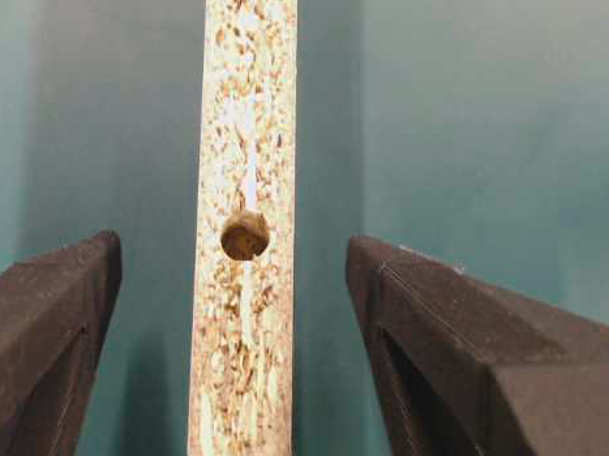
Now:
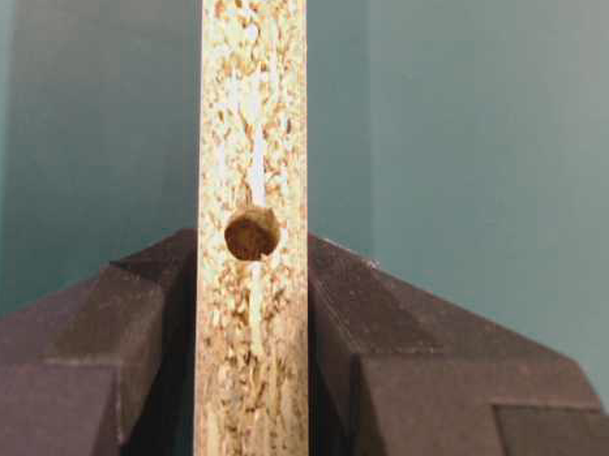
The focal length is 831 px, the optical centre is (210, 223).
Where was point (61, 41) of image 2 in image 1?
[85, 39]
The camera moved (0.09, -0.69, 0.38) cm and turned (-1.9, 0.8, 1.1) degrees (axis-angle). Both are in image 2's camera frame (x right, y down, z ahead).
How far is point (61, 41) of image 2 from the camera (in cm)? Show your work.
In image 1: (85, 39)
Lens distortion: small
Without the rotation = (85, 39) rotated by (1.9, -0.8, -1.1) degrees = (68, 12)
Disparity in y = 12 - 41 = -29 px
Pixels from centre = 12 - 223 = -211 px
Depth = (focal length × move down - pixels from centre × move ahead) / disparity = (831 × (-0.69) - (-211) × 0.38) / (-29) = (-573.39 - (-80.18)) / (-29) = -493.21 / (-29) = 17.0 cm
